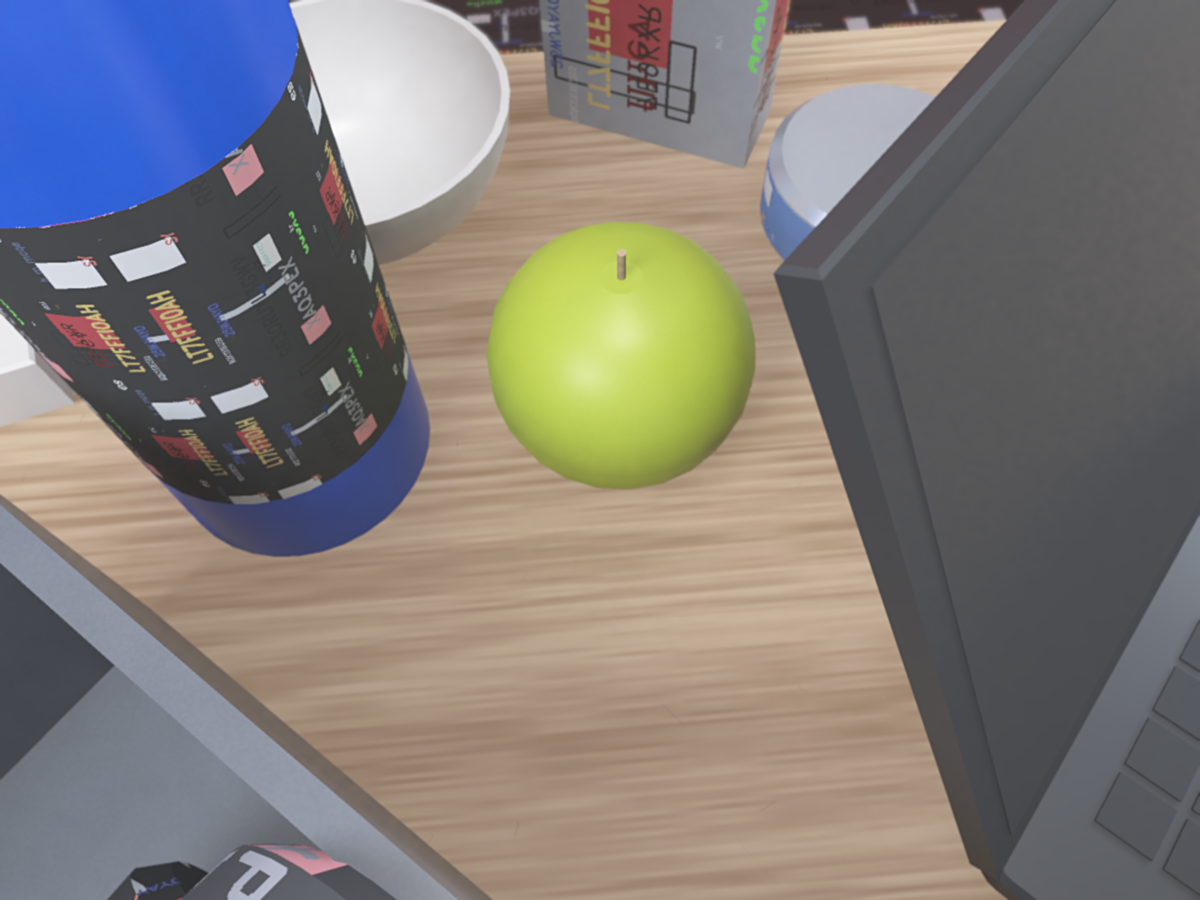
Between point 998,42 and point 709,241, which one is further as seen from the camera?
point 709,241

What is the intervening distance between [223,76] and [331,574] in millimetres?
173

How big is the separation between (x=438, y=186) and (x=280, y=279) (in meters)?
0.185

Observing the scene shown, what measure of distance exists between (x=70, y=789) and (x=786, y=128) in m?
0.323

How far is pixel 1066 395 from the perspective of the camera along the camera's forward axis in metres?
0.189

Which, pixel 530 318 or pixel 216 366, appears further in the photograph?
pixel 530 318

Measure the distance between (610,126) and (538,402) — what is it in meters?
0.182

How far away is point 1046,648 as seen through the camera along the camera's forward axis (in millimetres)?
220

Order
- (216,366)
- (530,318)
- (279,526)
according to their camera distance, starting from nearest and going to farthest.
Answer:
1. (216,366)
2. (530,318)
3. (279,526)

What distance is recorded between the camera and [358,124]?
39.0 cm

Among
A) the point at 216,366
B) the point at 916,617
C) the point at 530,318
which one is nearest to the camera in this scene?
the point at 916,617

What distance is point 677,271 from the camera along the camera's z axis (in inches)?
10.31

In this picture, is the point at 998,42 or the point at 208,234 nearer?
the point at 998,42

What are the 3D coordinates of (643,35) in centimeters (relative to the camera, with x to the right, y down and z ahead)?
(1.6, -15.7, 34.9)

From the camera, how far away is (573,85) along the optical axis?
38.2 cm

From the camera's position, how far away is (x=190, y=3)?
0.153 m

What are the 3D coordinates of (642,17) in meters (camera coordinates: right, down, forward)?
(0.016, -0.161, 0.342)

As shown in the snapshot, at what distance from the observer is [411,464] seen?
0.307 metres

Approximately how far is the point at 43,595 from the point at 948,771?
19.4 centimetres

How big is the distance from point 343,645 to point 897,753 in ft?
0.560

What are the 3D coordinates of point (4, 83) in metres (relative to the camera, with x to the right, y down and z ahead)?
(-0.092, -0.057, 0.143)

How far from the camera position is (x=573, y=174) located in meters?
0.385

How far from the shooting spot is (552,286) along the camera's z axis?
261 millimetres
